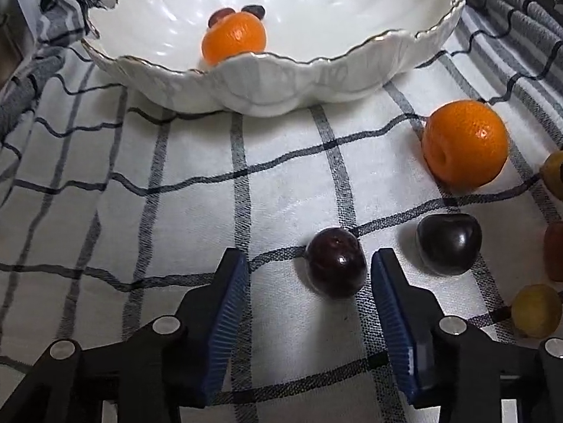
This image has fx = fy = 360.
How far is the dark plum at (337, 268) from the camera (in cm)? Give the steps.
Physical size ~ 2.9 cm
Opposite edges: (330, 227), (342, 297)
Apparent size = sqrt((342 - 330)**2 + (297 - 227)**2) = 71 px
Distance = focal length * physical size / apparent size = 360 * 2.9 / 71 = 14.7 cm
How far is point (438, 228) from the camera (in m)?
0.141
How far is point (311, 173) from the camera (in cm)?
19.5
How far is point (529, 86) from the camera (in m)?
0.210
